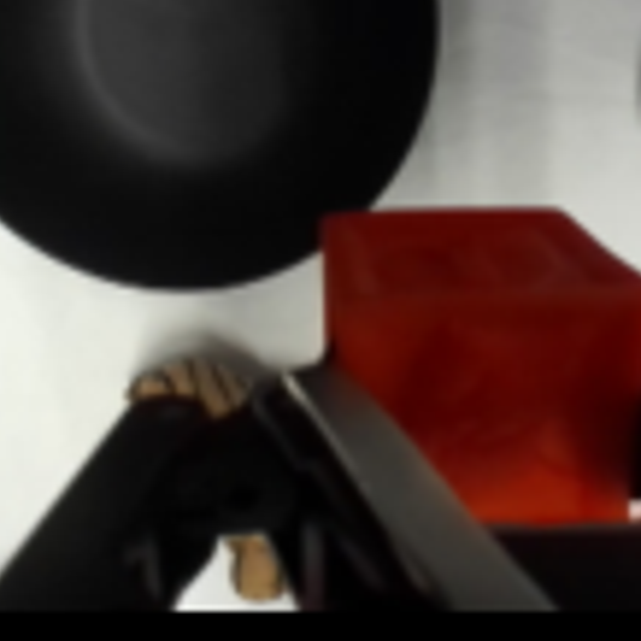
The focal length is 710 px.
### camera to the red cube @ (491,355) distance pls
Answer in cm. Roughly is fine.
12 centimetres from the camera.

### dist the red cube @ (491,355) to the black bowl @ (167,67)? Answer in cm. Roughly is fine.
About 22 centimetres.

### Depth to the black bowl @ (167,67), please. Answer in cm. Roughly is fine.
It's roughly 28 centimetres from the lens.

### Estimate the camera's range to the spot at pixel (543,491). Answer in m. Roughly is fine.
Roughly 0.13 metres.

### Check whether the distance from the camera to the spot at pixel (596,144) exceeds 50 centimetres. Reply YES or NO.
NO.

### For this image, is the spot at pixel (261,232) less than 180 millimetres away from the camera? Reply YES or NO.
NO.

